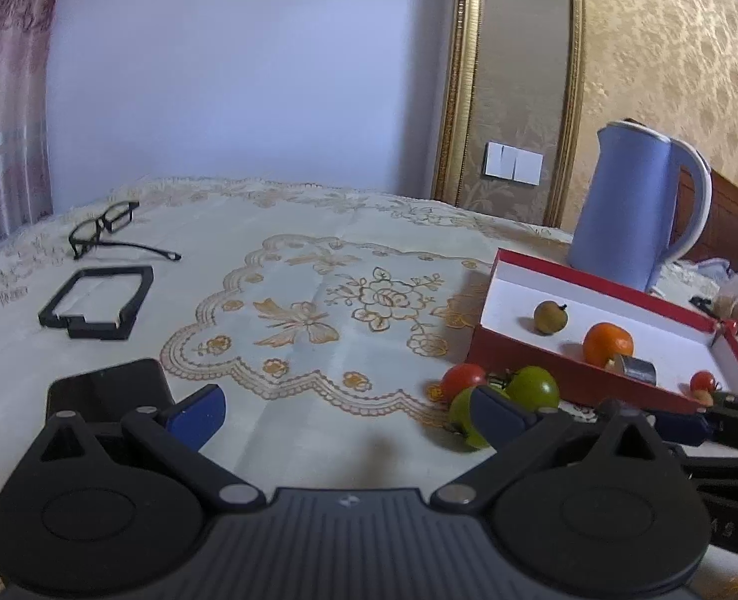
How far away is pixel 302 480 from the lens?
0.16 meters

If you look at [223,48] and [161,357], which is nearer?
[161,357]

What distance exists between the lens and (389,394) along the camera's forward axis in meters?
0.22

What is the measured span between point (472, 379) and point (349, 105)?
2.929 feet

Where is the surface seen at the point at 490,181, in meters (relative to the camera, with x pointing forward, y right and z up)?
(0.926, 0.328, 0.317)

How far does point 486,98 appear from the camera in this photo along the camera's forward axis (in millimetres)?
828

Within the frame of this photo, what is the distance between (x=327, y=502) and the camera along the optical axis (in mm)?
57

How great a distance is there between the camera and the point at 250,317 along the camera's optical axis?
0.27m

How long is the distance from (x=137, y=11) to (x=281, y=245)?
97.9cm

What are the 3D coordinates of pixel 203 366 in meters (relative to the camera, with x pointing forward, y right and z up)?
(0.216, -0.104, -0.042)

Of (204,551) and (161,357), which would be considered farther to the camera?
(161,357)

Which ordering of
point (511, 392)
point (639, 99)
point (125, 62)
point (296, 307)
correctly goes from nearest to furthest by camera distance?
point (511, 392) → point (296, 307) → point (125, 62) → point (639, 99)

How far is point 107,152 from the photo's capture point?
2.771 feet

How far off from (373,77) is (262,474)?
97.7 cm

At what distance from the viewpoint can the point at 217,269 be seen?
340mm

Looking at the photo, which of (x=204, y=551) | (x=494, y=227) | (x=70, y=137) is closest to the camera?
(x=204, y=551)

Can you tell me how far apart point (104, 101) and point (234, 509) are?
120.9 centimetres

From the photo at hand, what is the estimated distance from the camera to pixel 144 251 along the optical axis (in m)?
0.36

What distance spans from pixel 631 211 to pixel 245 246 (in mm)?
493

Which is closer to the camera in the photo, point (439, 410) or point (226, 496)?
point (226, 496)

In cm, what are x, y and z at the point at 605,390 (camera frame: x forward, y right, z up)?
(20.8, 16.0, -6.1)

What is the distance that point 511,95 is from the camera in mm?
825

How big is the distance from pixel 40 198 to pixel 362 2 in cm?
116.6
